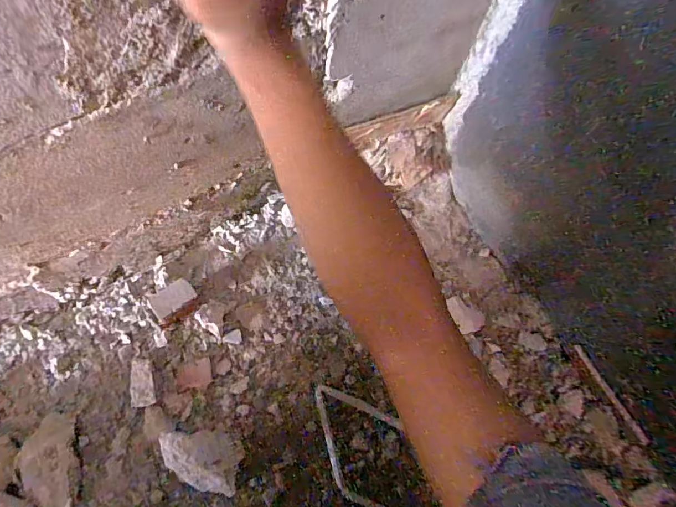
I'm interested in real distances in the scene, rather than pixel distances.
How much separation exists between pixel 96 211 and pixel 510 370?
601mm

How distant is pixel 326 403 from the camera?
2.114ft

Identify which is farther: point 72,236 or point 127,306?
point 127,306

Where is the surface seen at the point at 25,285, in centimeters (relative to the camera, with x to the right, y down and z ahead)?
(-37.8, 3.9, 50.1)

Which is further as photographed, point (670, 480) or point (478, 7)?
point (670, 480)

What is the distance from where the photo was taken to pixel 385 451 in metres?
0.621

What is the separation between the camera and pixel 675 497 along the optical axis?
597 millimetres

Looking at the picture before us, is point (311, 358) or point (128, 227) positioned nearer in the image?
point (128, 227)

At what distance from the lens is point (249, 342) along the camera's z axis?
2.174 feet

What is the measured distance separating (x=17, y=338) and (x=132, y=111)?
443 millimetres

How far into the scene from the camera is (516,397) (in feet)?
2.204

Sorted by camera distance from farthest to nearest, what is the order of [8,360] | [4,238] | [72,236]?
[8,360] → [72,236] → [4,238]

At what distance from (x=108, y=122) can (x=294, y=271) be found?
0.378 m

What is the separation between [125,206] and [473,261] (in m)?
0.532

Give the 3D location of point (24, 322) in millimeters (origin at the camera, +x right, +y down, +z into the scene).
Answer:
(-457, 102, 605)

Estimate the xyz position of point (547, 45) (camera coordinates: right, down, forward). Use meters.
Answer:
(0.216, -0.216, 0.478)

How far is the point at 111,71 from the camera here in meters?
0.323

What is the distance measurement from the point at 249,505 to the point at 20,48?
584 millimetres

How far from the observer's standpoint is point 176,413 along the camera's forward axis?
0.613 meters

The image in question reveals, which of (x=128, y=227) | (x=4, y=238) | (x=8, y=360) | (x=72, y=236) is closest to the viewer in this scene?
(x=4, y=238)

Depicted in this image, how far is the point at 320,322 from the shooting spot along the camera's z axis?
668mm

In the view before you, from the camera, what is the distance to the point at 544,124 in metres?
0.526

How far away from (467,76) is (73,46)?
18.56 inches
